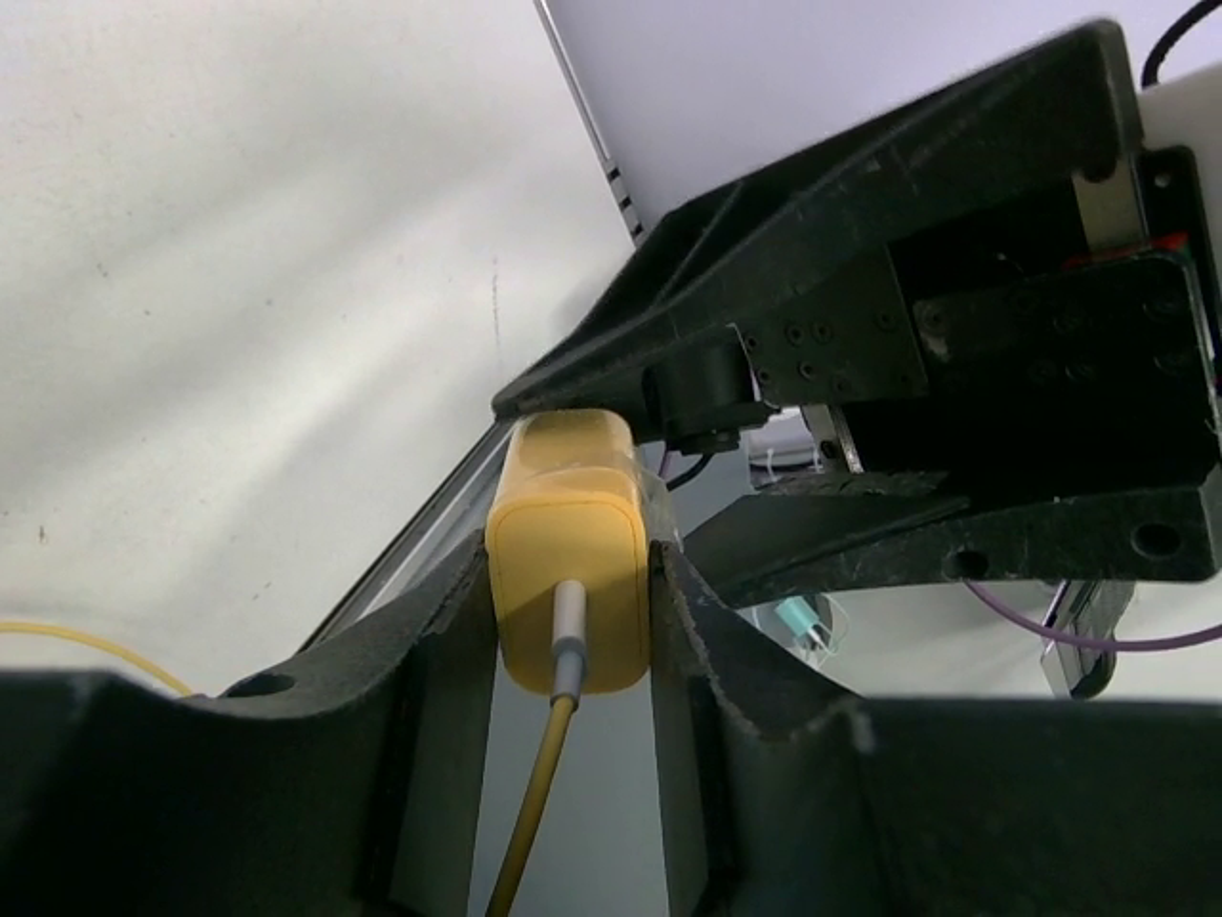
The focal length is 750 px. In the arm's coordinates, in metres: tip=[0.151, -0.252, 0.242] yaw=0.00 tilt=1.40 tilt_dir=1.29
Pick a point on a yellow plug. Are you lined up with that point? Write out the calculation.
Yellow plug: pixel (566, 520)
Where the gripper would land if lowered straight down: (48, 627)
Error right in the picture ≈ -0.022 m (as if seen from straight overhead; perspective puts the point's pixel right of the landing spot)
Error up in the picture ≈ 0.000 m
Picture right, in the arm's axes = (cos(yaw), sin(yaw)) = (cos(0.00), sin(0.00)) = (1.000, 0.000)
Picture up, in the arm's axes = (-sin(yaw), cos(yaw)) = (0.000, 1.000)
Move = error right * picture right + error up * picture up = -0.022 * (1.000, 0.000) + 0.000 * (0.000, 1.000) = (-0.022, 0.000) m
Target = tip + move = (0.151, -0.252) + (-0.022, 0.000) = (0.129, -0.252) m
Distance to move = sqrt((-0.022)^2 + 0.000^2) = 0.022 m
Lined up (within 0.02 m)? 0.022 >= 0.02, so no
